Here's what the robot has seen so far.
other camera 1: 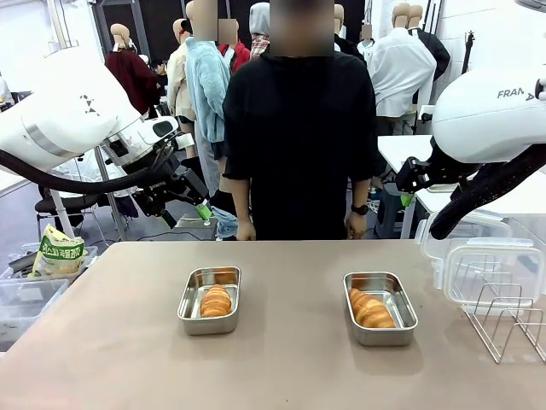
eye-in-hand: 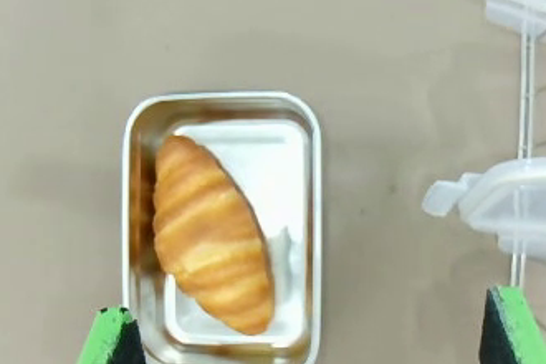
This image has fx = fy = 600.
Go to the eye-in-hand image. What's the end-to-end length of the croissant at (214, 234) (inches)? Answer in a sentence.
My estimate is 5.2 in.
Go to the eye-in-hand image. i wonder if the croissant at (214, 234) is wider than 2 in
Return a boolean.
True
